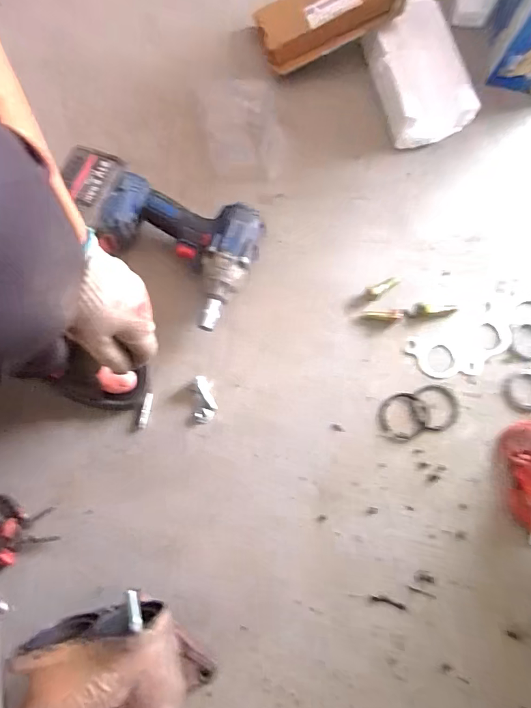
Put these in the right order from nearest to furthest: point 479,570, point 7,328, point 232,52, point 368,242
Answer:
point 7,328, point 479,570, point 368,242, point 232,52

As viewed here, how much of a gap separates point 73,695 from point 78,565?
17.5cm

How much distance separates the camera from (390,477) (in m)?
0.518

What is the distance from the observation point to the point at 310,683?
437 mm

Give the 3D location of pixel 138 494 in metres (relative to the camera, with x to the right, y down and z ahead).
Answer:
(-0.157, 0.175, 0.490)

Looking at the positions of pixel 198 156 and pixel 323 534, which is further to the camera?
pixel 198 156

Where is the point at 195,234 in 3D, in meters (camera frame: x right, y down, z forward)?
(-0.091, -0.153, 0.543)

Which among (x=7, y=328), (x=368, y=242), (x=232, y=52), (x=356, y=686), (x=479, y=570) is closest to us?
(x=7, y=328)

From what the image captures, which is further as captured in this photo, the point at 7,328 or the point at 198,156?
the point at 198,156

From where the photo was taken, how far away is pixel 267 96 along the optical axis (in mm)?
649

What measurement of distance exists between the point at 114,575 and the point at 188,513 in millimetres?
111

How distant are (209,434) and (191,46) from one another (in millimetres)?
625

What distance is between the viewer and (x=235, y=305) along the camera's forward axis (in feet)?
1.875

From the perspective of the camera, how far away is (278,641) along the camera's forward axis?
0.457m

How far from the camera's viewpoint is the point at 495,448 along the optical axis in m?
0.533

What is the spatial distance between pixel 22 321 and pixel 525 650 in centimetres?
62.2

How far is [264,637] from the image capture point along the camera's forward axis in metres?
0.459

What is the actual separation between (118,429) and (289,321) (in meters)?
0.270

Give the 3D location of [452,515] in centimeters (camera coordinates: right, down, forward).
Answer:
(23.7, 20.5, 51.1)

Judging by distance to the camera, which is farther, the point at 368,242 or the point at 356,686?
the point at 368,242

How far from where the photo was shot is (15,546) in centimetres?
45.8

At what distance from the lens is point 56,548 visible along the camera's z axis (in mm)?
470

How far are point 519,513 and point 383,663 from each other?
9.70 inches
